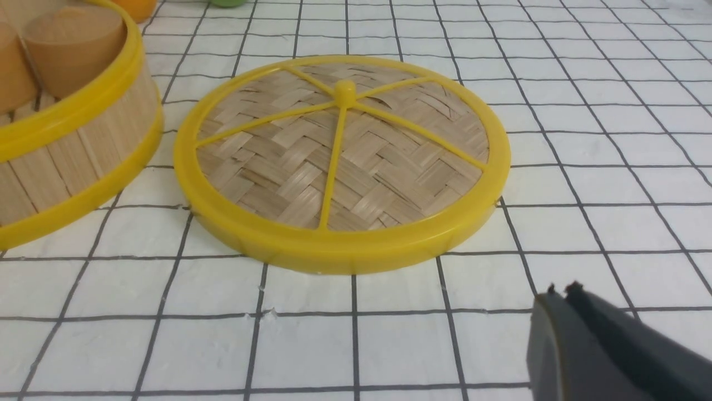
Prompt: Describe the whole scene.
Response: A round, woven piece with a colored rim, spokes and a central knob lies on a gridded surface. To its left is part of a round basket-like object holding brownish items, with small parts of other objects at the top edge. A dark gripper tip shows at the lower right.

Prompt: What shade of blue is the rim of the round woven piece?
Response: The rim isn't blue; it is yellow.

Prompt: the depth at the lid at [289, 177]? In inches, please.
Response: I'd say 11.5in.

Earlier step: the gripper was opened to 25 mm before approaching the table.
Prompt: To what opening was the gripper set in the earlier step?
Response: 25 mm

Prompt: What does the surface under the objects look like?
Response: It is a white surface with a grid of dark lines.

